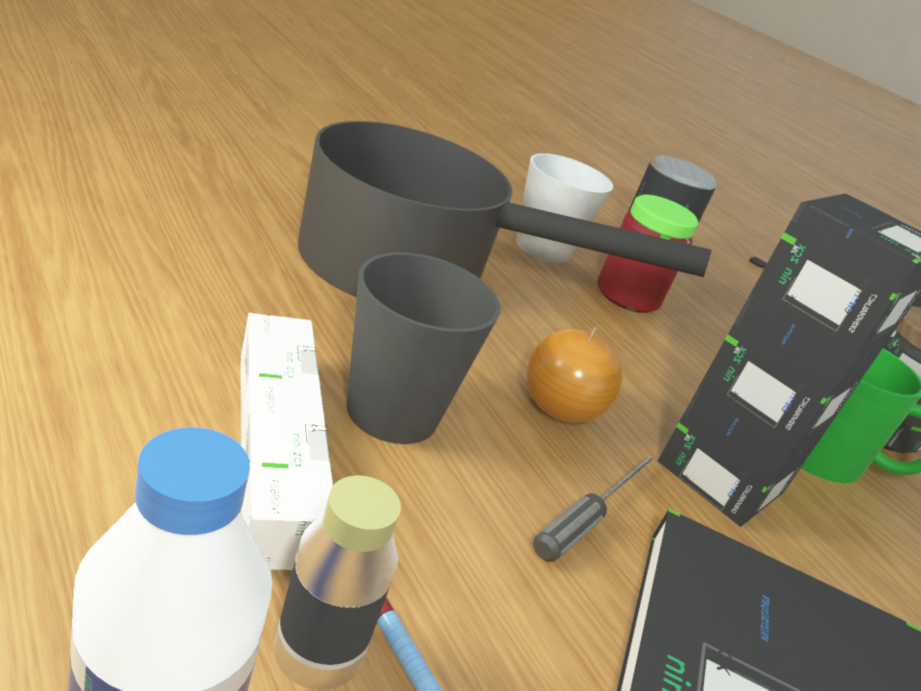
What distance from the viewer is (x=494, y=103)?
1264 mm

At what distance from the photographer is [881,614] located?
474mm

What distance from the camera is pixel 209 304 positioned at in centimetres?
58.5

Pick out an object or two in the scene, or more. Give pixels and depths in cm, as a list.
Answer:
- pot [443,178]: 76.0 cm

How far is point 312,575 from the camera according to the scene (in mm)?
328

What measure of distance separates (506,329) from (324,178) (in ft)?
0.64

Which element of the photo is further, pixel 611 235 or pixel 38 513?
pixel 611 235

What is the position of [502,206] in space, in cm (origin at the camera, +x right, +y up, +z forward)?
(3.4, 11.3, 65.3)

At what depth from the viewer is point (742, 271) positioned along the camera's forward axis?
962 millimetres

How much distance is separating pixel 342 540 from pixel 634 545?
244 mm

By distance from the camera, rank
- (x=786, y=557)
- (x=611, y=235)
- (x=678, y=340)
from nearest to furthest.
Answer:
(x=786, y=557), (x=611, y=235), (x=678, y=340)

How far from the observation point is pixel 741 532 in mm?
544

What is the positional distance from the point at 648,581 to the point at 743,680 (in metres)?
0.08

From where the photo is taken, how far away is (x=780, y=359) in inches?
19.86

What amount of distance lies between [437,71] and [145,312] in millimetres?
899

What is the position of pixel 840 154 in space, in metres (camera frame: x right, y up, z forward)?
(0.814, 0.408, 1.722)

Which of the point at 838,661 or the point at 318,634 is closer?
the point at 318,634

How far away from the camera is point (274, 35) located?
4.018 ft
